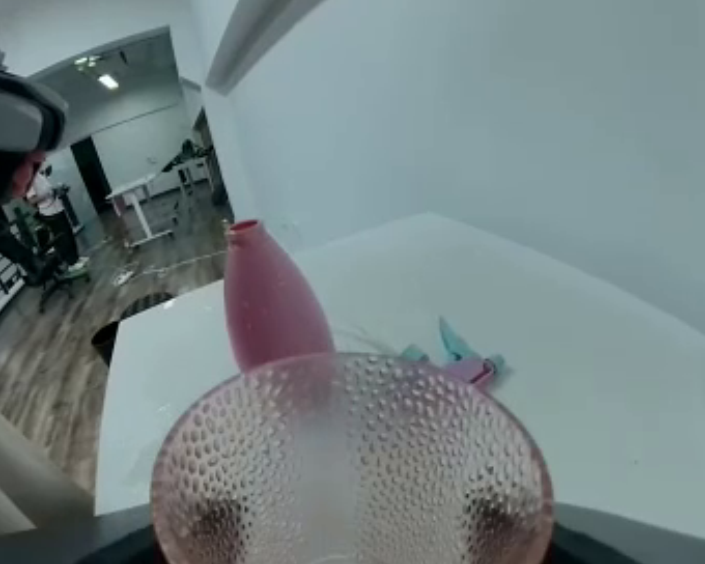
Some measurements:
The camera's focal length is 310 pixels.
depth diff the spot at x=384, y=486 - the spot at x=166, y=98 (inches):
-172.7
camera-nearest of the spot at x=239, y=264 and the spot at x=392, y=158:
spot at x=239, y=264
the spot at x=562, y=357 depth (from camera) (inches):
10.0
